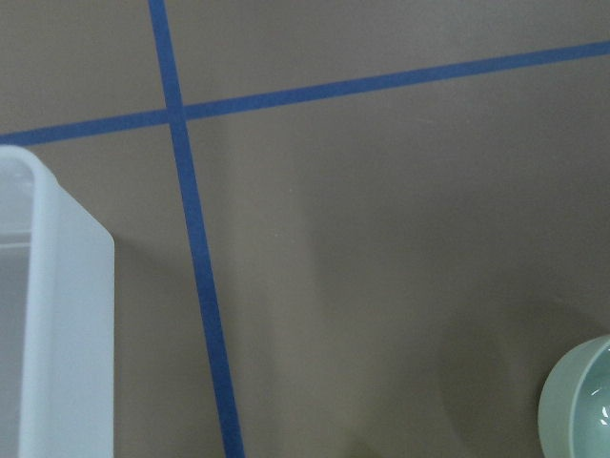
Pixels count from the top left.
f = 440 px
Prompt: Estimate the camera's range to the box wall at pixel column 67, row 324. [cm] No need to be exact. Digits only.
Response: 17

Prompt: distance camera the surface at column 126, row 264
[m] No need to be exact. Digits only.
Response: 0.25

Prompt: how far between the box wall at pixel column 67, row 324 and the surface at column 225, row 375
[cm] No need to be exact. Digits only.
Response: 9

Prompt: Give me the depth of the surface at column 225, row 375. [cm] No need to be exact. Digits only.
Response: 24

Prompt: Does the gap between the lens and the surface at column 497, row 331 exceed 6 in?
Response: Yes.

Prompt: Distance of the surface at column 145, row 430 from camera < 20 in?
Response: Yes.

